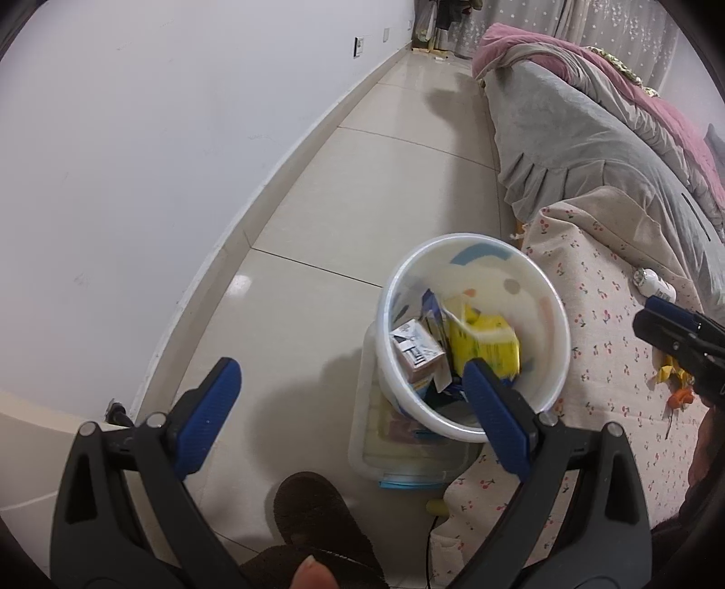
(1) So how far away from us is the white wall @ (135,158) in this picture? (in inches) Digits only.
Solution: 10
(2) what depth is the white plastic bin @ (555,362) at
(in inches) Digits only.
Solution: 8
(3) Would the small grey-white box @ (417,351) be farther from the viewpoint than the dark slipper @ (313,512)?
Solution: no
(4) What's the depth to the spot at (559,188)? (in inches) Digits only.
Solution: 13
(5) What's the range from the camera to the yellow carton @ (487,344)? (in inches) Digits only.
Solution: 10
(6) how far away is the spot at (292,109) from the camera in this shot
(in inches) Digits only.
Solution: 23
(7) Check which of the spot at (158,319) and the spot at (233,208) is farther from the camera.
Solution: spot at (233,208)
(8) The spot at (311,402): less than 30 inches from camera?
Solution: yes
